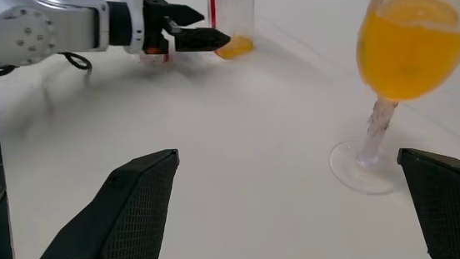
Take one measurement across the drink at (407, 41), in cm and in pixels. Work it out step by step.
Actual span: about 6.6 cm
Edge pixels: (387, 2), (433, 88)
Apparent span = sqrt((433 - 387)^2 + (88 - 2)^2) = 98 px
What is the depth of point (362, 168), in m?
0.306
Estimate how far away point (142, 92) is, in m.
0.379
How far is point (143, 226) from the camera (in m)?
0.074
